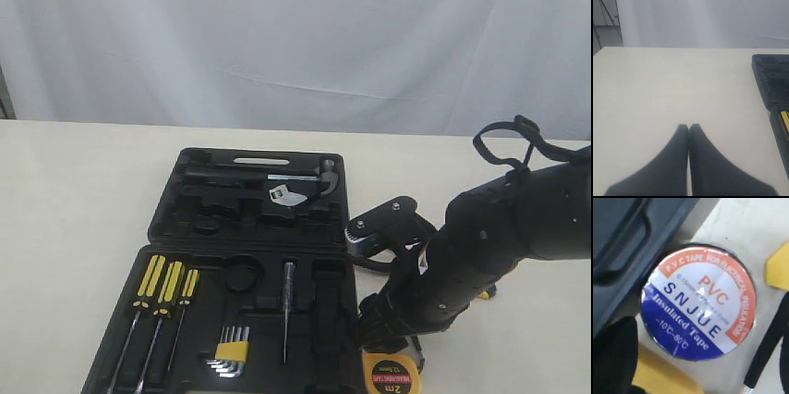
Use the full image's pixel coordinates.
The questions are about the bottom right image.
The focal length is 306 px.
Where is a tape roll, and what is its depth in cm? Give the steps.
Pixel: (699, 300)
Endpoints: (658, 344), (740, 262)
Apparent size = √((740 - 658)² + (344 - 262)²) = 116 px
Physical size ≈ 5.0 cm
Depth = focal length × physical size / apparent size = 306 × 5.0 / 116 = 13.2 cm
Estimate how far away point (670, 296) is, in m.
0.132
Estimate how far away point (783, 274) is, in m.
0.142
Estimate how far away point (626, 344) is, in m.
0.103
